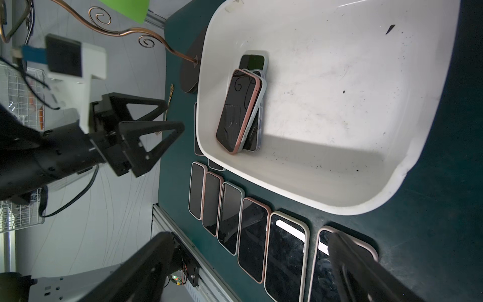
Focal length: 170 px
[request] Sideways and up-down adjustment to point the claw at the pink-edged phone at (244, 88)?
A. left by 0.7 cm; up by 3.6 cm
B. left by 0.7 cm; down by 3.6 cm
[reply] A.
[request] How far in front of the end effector tip, along its axis, is the pink-edged phone at (244, 88)?
A. 27.8 cm
B. 58.5 cm
C. 40.3 cm
D. 19.2 cm
[reply] A.
